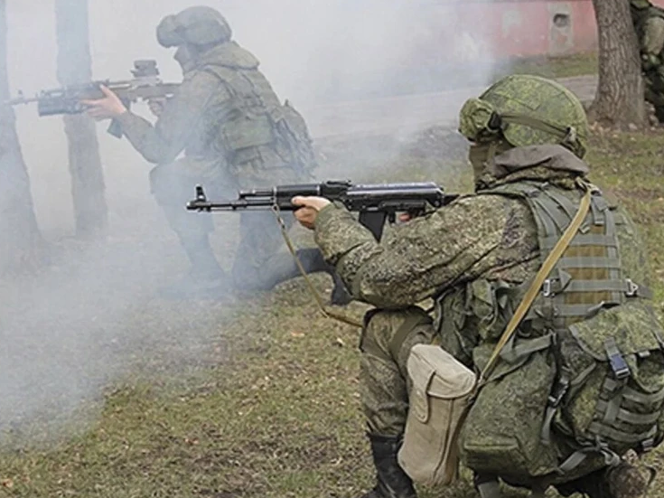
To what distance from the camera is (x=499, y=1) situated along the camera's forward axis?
19.9 metres

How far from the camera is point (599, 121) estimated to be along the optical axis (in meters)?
13.8

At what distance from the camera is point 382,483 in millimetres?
4089

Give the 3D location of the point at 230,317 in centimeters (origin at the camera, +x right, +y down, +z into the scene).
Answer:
(-54, 37, 670)

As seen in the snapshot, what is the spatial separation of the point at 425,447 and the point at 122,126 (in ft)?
11.6

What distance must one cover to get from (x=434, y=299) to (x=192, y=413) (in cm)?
167

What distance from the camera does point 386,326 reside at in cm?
404

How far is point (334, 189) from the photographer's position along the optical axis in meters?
4.23

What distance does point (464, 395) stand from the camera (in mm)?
3675

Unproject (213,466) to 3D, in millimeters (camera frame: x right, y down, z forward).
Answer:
(-442, 812, 4675)

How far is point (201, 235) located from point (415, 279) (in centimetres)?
367

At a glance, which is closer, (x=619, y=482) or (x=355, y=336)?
(x=619, y=482)

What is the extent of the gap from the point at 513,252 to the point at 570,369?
379 millimetres

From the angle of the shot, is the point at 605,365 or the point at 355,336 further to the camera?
the point at 355,336

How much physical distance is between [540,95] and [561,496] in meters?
1.44

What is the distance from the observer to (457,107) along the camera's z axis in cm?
1526

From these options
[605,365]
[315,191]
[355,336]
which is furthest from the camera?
[355,336]

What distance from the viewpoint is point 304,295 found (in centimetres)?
714

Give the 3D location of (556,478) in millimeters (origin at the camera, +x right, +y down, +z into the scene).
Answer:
(676, 692, 3809)

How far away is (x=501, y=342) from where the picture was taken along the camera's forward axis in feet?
12.0

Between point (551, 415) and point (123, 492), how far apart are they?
64.1 inches

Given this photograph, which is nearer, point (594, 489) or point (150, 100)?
point (594, 489)

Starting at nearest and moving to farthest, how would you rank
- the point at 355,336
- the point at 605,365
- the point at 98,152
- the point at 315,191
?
the point at 605,365
the point at 315,191
the point at 355,336
the point at 98,152
